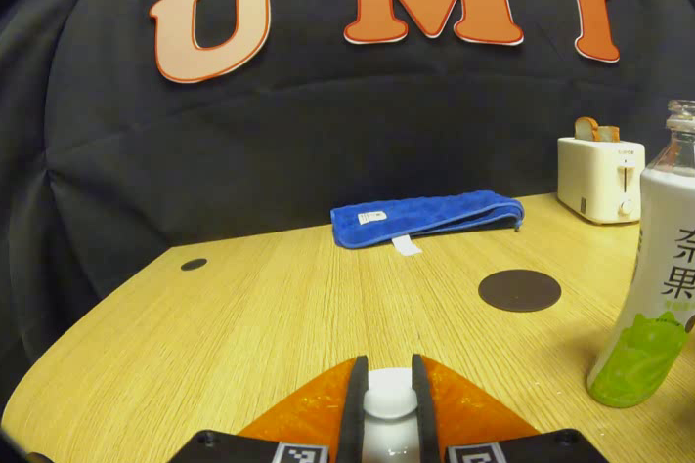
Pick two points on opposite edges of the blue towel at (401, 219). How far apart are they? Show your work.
True size ≈ 36.5 cm
Edge pixels: (332, 228), (521, 206)
Size in the image = √((521 − 332)² + (228 − 206)²) = 190 px
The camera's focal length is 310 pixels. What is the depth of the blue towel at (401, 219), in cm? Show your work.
Distance = focal length × true size ÷ size in the image = 310 × 36.5 ÷ 190 = 59.6 cm
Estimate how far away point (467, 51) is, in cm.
49.5
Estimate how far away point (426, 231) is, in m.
0.563
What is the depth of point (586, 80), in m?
0.512
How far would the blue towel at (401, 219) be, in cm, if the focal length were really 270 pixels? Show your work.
Distance = focal length × true size ÷ size in the image = 270 × 36.5 ÷ 190 = 51.9 cm
